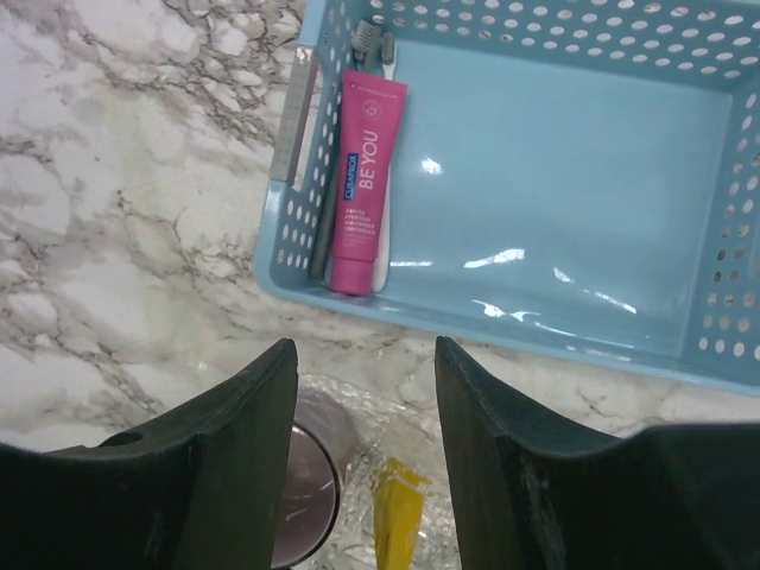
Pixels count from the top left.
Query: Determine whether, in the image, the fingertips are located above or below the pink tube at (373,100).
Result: The fingertips appear below the pink tube at (373,100) in the image.
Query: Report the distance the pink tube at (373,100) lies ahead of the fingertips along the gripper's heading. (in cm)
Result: 22.1 centimetres from the fingertips.
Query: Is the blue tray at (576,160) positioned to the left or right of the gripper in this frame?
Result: Right, judging by the image.
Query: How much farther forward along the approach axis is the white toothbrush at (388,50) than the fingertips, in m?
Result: Approximately 0.258 metres.
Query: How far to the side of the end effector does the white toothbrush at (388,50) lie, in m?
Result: 0.011 metres right or so.
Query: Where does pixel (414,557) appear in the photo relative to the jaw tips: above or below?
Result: In the photo, pixel (414,557) is below the jaw tips.
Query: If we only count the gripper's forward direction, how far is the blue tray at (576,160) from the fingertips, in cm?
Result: 20.0 centimetres from the fingertips.
